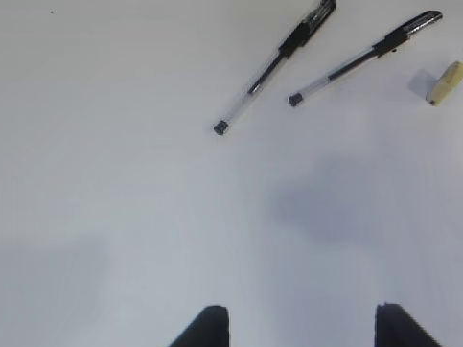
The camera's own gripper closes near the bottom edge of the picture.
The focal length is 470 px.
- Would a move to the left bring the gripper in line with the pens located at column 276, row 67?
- Yes
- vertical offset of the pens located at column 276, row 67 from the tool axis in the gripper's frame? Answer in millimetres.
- Up 47 mm
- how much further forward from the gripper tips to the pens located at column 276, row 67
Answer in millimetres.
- ~285 mm
